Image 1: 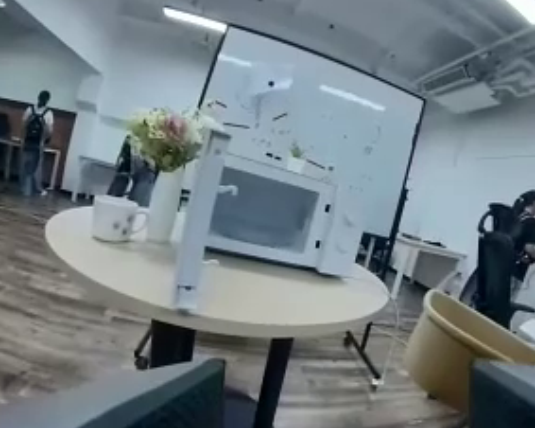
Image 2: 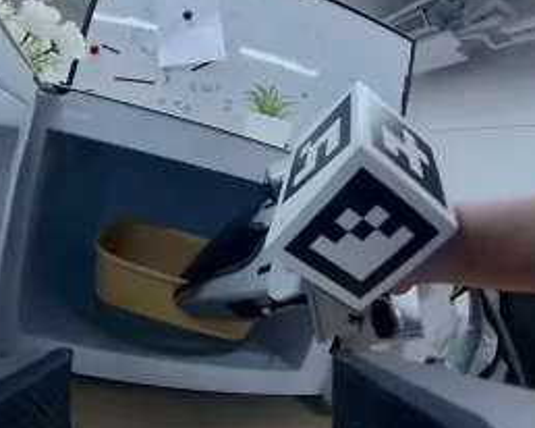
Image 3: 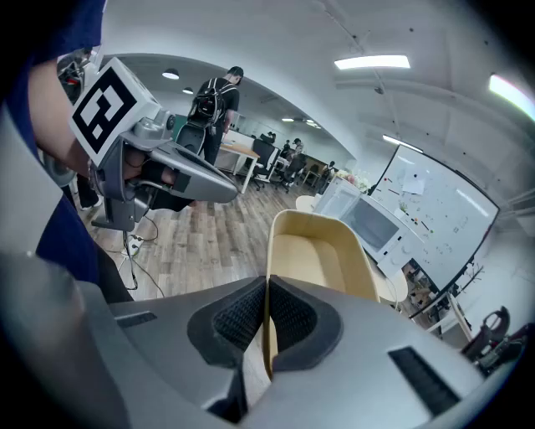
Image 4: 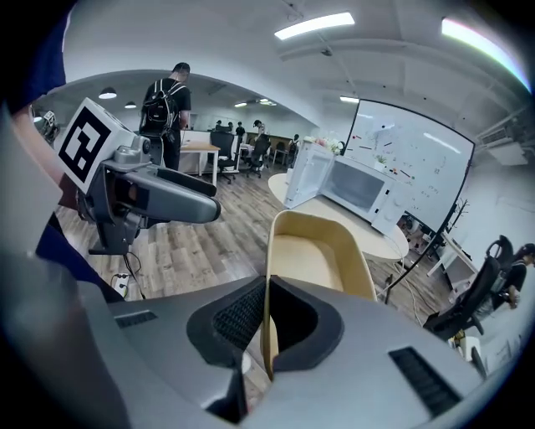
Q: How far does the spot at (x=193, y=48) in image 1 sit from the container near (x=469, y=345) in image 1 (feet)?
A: About 17.2ft
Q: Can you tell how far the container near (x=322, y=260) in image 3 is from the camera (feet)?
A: About 0.5ft
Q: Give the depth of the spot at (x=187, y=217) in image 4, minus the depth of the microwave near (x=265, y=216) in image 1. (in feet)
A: -2.2ft
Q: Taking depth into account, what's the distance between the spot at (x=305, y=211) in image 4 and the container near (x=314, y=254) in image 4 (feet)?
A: About 1.2ft
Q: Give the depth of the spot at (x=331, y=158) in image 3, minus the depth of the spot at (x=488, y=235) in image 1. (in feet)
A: 11.1ft
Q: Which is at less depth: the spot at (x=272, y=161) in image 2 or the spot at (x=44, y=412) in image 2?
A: The spot at (x=44, y=412) in image 2
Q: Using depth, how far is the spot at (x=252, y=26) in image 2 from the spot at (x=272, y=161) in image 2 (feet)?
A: About 3.0ft
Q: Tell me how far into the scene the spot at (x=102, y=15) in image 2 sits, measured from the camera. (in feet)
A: About 2.6ft
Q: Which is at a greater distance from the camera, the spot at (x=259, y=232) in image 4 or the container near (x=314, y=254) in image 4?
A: The spot at (x=259, y=232) in image 4
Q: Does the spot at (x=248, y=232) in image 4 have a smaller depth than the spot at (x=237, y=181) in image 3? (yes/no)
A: Yes
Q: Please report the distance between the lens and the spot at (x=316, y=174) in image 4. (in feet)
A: About 1.8ft
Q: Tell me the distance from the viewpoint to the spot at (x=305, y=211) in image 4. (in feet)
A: About 1.7ft
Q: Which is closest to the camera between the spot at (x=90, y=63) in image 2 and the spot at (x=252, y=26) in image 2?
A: The spot at (x=90, y=63) in image 2
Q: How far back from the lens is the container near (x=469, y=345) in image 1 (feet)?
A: About 0.4ft
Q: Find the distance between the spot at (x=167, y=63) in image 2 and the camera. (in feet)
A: About 2.9ft
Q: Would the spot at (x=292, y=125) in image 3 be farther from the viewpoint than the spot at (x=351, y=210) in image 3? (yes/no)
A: Yes
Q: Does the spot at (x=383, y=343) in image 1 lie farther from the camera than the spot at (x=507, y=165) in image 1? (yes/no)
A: No
